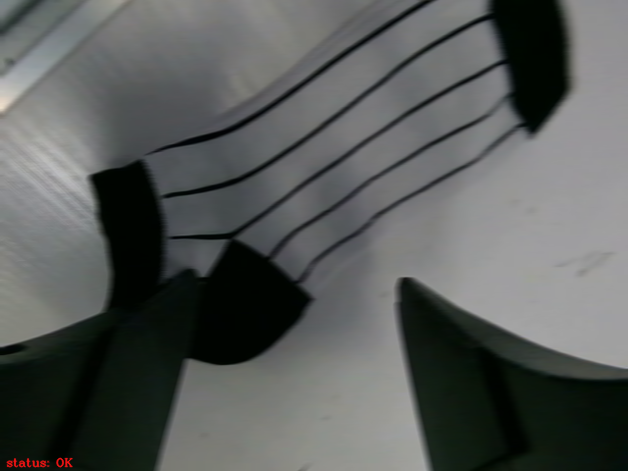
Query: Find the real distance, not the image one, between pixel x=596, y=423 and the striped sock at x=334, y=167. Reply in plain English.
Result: About 12.6 centimetres apart.
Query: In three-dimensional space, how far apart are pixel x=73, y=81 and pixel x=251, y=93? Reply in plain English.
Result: Best guess: 5.7 centimetres.
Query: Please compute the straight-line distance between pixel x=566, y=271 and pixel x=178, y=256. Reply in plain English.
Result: Looks like 22.3 centimetres.
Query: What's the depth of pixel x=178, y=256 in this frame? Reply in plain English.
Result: Maybe 15.1 centimetres.
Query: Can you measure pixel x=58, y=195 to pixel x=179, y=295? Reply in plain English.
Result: Straight line: 5.6 centimetres.
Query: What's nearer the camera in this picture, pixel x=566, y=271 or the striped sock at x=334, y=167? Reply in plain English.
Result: That would be the striped sock at x=334, y=167.
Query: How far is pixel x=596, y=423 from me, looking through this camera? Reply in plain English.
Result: Depth: 4.9 centimetres.
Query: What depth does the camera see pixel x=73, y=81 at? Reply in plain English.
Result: Maybe 12.1 centimetres.
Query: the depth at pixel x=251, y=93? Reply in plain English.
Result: 13.9 centimetres.
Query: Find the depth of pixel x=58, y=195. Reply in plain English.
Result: Roughly 13.3 centimetres from the viewpoint.
